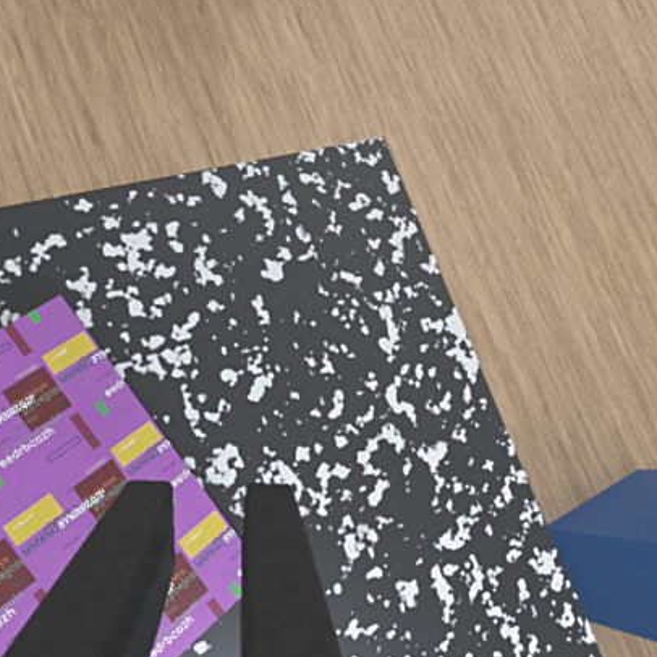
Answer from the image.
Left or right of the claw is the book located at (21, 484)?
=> left
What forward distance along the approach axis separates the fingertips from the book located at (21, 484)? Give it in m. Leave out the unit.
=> 0.120
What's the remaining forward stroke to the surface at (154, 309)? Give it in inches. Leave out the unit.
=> 7.8
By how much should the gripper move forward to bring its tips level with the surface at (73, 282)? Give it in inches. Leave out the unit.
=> 7.6
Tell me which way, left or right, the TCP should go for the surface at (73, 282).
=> left
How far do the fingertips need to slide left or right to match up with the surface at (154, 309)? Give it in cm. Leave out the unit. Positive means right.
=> -5.2
